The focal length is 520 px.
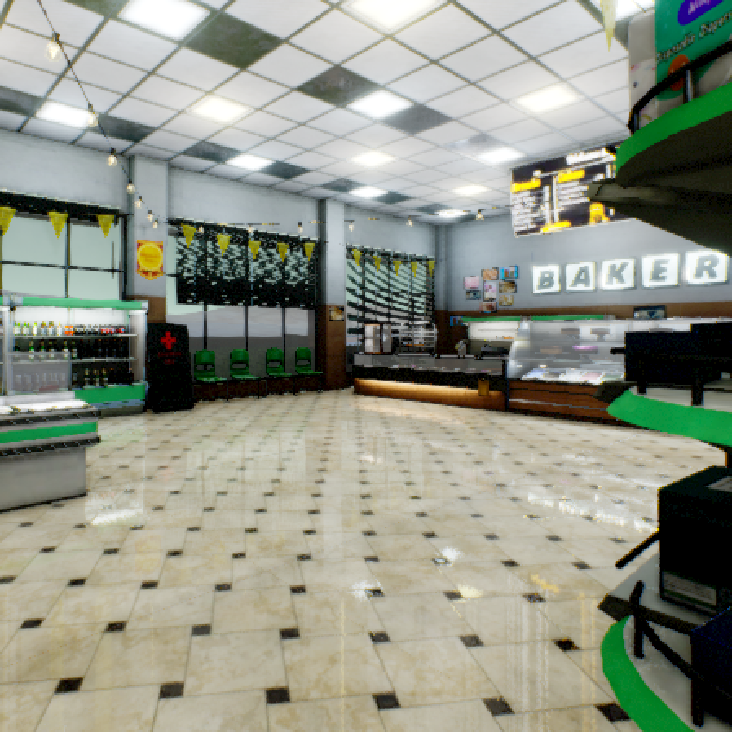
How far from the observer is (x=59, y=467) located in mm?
4481

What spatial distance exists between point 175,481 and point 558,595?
358 cm

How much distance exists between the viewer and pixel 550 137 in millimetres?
9447

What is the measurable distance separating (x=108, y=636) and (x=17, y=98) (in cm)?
790

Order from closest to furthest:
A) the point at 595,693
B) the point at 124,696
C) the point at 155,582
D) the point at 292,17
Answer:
the point at 124,696
the point at 595,693
the point at 155,582
the point at 292,17

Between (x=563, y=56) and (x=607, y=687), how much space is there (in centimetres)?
687

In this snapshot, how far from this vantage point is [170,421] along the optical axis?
28.3 feet

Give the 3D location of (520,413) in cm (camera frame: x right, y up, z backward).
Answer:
(275, -79, -1000)

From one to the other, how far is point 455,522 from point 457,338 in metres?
13.1

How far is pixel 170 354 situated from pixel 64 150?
4.25 meters

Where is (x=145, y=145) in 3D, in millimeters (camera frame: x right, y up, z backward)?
(-4138, 4141, -9022)

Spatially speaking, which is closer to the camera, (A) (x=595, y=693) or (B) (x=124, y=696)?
(B) (x=124, y=696)

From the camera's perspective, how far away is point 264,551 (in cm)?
364

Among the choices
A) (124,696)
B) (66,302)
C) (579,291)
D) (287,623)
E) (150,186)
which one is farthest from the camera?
(579,291)

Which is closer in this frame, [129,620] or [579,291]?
[129,620]

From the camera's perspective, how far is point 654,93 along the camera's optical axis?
115cm

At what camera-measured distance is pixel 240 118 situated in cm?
799

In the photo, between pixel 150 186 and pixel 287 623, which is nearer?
pixel 287 623

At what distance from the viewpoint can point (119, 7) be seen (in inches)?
197

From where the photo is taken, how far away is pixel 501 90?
7.45 m

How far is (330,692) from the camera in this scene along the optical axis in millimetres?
2309

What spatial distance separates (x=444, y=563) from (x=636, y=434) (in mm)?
5774

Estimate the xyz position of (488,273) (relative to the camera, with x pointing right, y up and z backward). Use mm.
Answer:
(3643, 2923, -16188)
